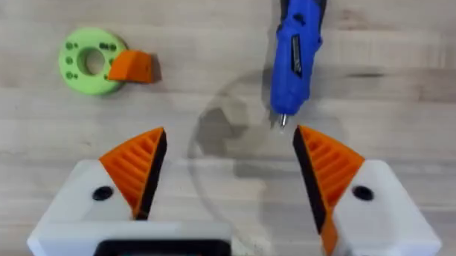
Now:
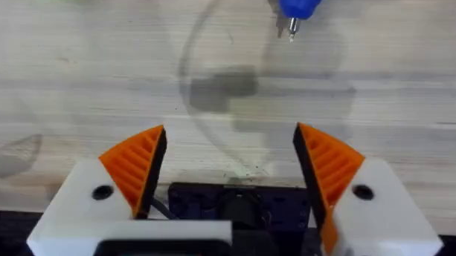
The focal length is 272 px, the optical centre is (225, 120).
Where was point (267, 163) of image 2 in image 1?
[265, 242]
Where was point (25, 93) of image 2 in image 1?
[47, 172]
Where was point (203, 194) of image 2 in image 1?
out of view
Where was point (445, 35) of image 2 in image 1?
[409, 128]
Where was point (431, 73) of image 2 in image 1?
[404, 159]
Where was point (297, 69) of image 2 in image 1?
[288, 155]
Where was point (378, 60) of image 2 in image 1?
[356, 148]
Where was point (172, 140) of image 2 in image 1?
[176, 218]
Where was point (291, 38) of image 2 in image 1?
[282, 130]
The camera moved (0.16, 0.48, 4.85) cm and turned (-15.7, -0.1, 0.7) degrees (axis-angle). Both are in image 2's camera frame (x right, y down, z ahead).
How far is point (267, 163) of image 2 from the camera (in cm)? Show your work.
In image 1: (265, 242)
Lens distortion: small
With the camera's turn undone = (265, 242) rotated by (15.7, 0.1, -0.7) degrees = (263, 160)
Disparity in x = 263 - 267 = -4 px, too small to triangulate
Depth ≈ 36.7 cm
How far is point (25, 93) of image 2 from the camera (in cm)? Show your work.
In image 1: (47, 172)
Lens distortion: small
With the camera's turn undone = (47, 172) rotated by (15.7, 0.1, -0.7) degrees = (51, 99)
Disparity in x = 51 - 25 = 26 px
Pixels from centre = 51 - 225 = -174 px
Depth = (focal length × move right - pixels from centre × move ahead) / disparity = (272 × 0.16 - (-174) × 4.85) / 26 = (43.52 - (-843.9)) / 26 = 887.42 / 26 = 34.1 cm
